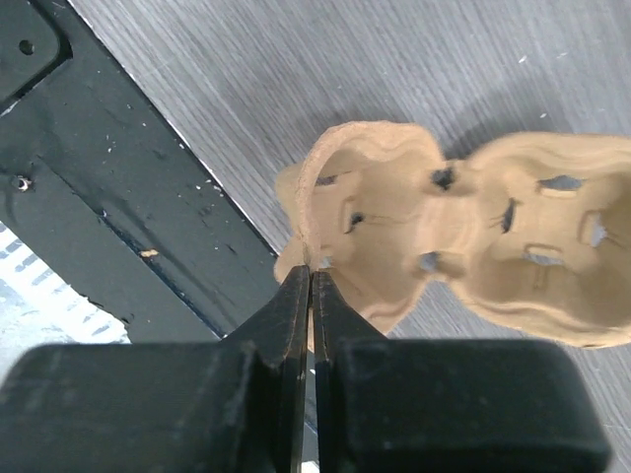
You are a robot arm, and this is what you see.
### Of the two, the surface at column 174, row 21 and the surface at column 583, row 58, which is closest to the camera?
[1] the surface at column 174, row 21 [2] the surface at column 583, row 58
[1] the surface at column 174, row 21

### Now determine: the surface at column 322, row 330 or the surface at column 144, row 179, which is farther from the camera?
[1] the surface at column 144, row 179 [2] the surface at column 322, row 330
[1] the surface at column 144, row 179

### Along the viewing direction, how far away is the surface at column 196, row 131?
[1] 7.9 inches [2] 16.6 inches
[1] 7.9 inches

